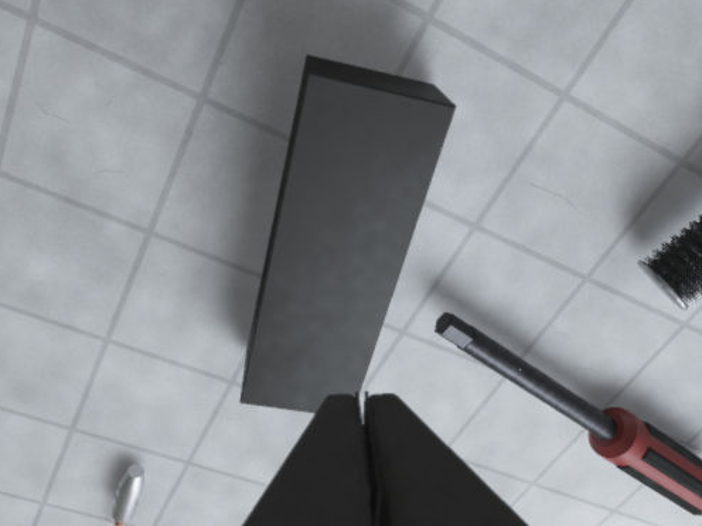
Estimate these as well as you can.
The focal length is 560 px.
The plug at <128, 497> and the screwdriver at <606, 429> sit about 178 mm from each other.
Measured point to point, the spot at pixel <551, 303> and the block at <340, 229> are 88 mm apart.
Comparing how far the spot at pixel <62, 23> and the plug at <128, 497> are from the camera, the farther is the plug at <128, 497>.
